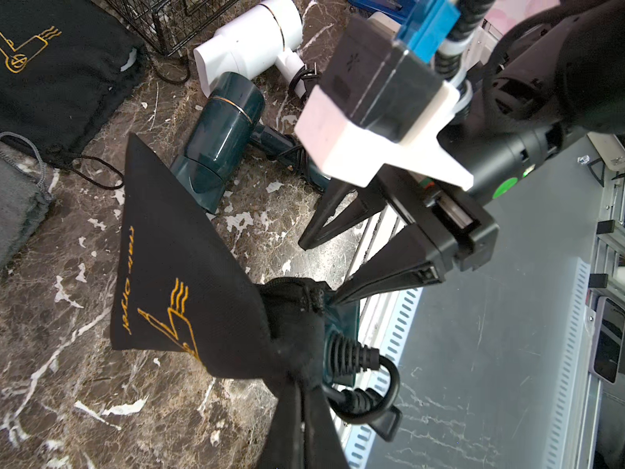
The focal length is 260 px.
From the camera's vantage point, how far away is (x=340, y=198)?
0.185 metres

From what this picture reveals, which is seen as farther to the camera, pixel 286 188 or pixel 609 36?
pixel 286 188

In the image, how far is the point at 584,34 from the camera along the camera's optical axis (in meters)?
0.115

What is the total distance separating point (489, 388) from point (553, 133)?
46.8cm

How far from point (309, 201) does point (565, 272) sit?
0.569m

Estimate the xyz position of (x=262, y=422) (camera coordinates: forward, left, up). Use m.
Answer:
(0.336, 0.065, -0.227)

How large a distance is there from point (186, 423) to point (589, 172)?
92.9 centimetres

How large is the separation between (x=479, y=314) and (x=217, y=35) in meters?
0.570

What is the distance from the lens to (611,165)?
2.131 feet

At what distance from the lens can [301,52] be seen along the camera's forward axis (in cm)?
42.8

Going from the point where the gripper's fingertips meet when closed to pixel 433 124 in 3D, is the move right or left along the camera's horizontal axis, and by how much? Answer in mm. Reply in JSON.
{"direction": "right", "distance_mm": 50}

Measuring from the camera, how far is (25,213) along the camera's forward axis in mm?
263

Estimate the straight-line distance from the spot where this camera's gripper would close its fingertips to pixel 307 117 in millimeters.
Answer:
96

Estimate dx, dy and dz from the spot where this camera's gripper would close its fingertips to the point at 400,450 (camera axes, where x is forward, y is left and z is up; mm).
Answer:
(298, -134, -248)

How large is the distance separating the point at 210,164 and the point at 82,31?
0.230m

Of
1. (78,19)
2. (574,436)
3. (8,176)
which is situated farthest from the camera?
(574,436)

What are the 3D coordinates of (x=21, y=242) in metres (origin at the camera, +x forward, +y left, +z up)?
(0.271, 0.318, -0.008)

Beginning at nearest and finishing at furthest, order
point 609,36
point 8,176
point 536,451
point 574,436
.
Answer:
1. point 609,36
2. point 8,176
3. point 536,451
4. point 574,436

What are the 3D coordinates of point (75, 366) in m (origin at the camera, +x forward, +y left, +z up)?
(0.279, 0.264, -0.137)

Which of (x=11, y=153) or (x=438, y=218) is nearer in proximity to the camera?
(x=438, y=218)

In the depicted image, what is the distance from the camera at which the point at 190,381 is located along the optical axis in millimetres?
315

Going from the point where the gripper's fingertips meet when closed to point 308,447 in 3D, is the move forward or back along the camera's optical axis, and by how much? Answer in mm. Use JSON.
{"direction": "back", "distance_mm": 32}

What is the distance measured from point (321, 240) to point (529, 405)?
546mm

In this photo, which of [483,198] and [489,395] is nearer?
[483,198]

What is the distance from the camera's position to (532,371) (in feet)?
1.646

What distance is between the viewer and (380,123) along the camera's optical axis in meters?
0.094

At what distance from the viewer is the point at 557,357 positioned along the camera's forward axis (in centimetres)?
52.8
